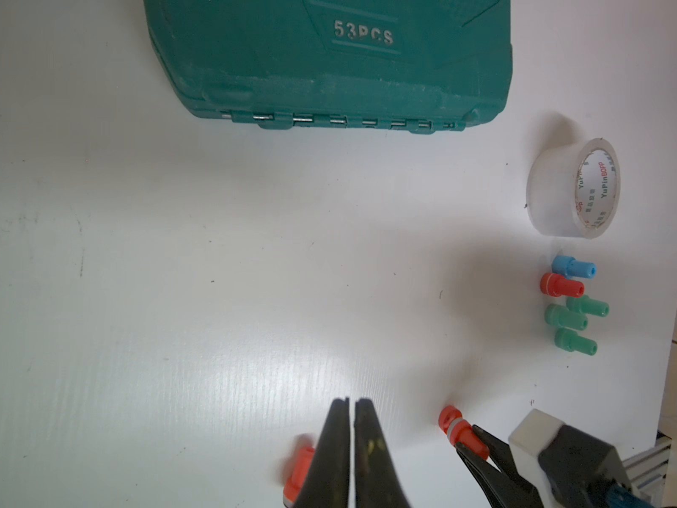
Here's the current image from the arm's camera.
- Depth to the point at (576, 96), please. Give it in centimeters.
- 32.9 centimeters
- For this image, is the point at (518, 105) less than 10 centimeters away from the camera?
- No
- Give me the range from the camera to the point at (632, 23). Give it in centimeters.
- 36.1 centimeters
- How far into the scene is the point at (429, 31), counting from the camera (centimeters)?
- 18.3 centimeters
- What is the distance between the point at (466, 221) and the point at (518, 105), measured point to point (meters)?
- 0.135 meters
